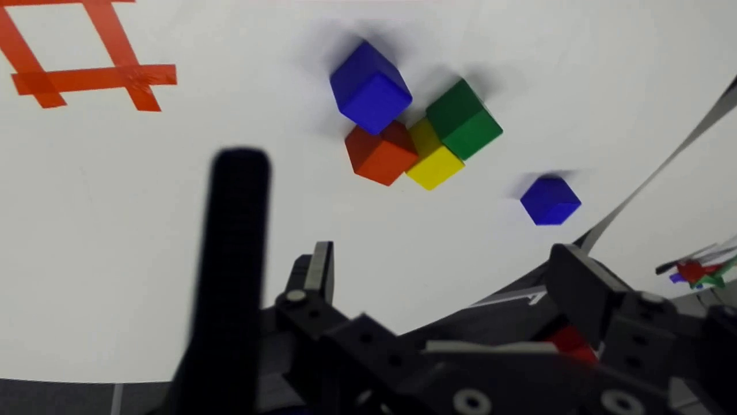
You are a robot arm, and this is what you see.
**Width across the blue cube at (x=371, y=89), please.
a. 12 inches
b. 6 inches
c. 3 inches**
c

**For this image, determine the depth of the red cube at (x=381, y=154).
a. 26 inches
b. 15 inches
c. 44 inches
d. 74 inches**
b

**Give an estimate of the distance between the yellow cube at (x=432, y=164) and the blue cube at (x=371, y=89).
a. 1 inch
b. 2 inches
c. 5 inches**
c

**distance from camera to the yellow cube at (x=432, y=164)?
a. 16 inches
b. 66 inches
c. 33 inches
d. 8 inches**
a

